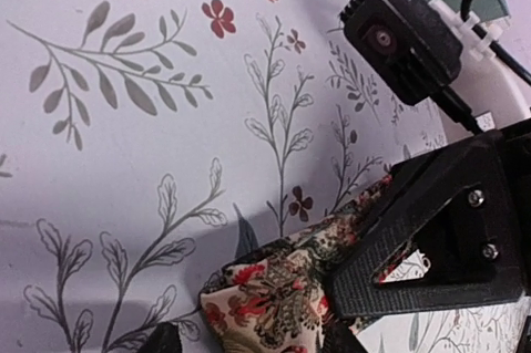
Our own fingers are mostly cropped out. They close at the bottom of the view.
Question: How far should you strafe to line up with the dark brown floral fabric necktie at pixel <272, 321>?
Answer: Right 0.2 inches

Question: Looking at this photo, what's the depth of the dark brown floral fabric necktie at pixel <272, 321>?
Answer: 3.8 inches

